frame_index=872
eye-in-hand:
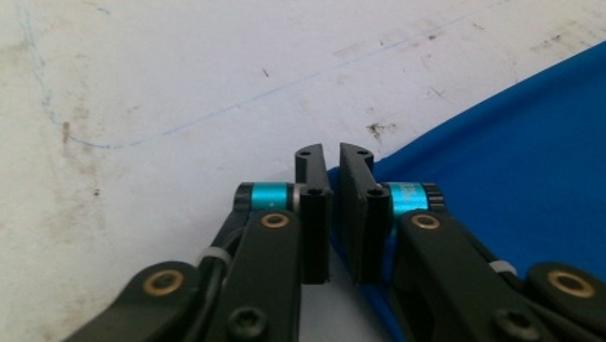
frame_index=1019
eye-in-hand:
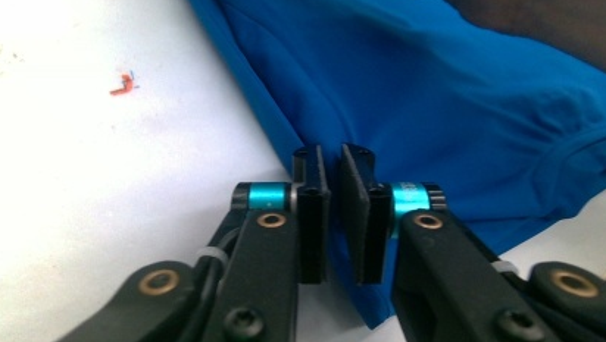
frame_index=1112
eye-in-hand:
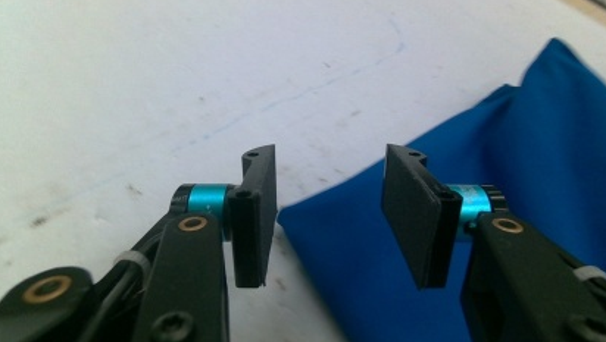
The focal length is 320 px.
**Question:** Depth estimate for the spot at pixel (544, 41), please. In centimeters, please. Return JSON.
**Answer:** {"value_cm": 24.7}

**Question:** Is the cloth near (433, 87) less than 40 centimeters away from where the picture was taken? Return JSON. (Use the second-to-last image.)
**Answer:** {"value": true}

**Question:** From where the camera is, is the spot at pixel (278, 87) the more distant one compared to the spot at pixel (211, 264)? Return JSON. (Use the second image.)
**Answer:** {"value": true}

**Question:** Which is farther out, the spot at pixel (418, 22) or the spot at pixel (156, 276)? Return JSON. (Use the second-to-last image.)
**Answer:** {"value": "spot at pixel (418, 22)"}

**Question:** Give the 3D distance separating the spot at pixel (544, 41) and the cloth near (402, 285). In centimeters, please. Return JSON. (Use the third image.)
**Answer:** {"value_cm": 24.5}

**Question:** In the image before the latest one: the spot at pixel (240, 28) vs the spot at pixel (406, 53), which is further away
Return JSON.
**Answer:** {"value": "spot at pixel (406, 53)"}

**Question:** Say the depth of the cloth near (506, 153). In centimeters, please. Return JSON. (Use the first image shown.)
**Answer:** {"value_cm": 12.7}

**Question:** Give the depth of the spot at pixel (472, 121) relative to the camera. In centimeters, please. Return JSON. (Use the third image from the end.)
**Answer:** {"value_cm": 13.4}

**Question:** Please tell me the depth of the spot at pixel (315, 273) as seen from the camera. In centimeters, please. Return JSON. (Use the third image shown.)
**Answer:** {"value_cm": 11.8}

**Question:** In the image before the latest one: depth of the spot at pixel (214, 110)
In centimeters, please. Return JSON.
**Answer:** {"value_cm": 12.7}

